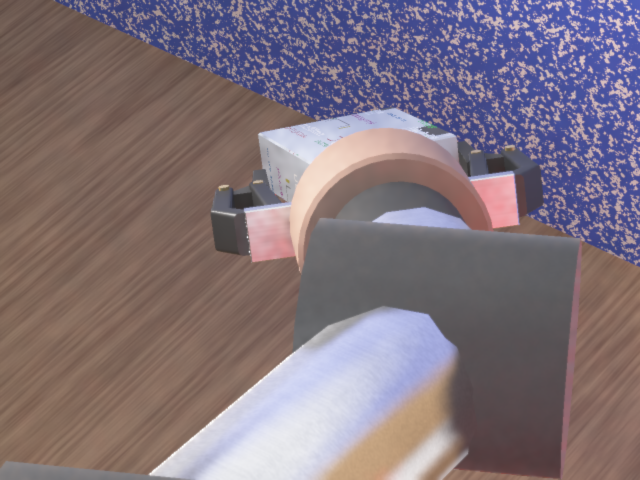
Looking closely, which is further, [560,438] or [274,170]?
[274,170]

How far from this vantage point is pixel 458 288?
2.234ft

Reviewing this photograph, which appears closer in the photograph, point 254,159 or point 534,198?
point 534,198

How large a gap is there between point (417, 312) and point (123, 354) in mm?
416

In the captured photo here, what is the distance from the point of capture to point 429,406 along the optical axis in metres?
0.659

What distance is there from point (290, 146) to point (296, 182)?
19 millimetres

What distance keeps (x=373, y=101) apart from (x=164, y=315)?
0.563ft

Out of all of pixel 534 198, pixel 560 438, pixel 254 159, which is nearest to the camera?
pixel 560 438

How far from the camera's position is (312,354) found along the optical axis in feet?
2.172

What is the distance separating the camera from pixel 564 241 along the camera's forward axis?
0.702 m

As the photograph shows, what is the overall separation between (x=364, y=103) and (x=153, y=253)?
5.68 inches

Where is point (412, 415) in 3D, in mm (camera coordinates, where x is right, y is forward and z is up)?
(28, 652, -54)

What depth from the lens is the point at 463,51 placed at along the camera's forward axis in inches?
42.98

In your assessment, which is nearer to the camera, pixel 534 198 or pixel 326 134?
pixel 534 198

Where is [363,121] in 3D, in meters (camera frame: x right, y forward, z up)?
(0.020, 1.002, 0.056)

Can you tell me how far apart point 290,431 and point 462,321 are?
80 millimetres

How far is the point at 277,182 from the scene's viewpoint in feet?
3.252

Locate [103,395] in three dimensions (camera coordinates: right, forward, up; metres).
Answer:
(-0.107, 1.053, -0.077)

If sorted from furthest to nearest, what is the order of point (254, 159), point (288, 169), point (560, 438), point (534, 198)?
point (254, 159) → point (288, 169) → point (534, 198) → point (560, 438)

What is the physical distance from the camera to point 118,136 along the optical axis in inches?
47.20

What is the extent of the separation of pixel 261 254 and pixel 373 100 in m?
0.294

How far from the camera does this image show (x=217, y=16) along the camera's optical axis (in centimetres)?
120.3

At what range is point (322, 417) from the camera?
633mm
